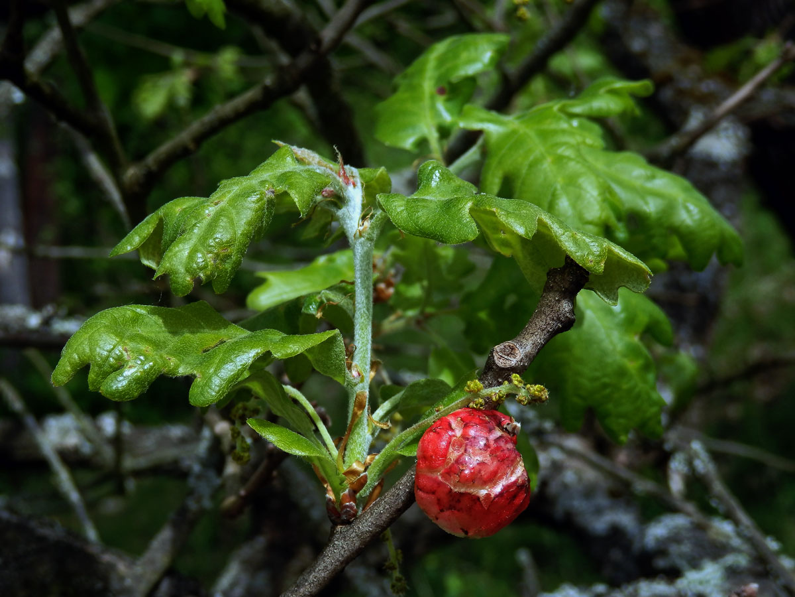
Q1. How far away from the viewer does the lobed leaf at 183,351 sit?
A1. 0.200 m

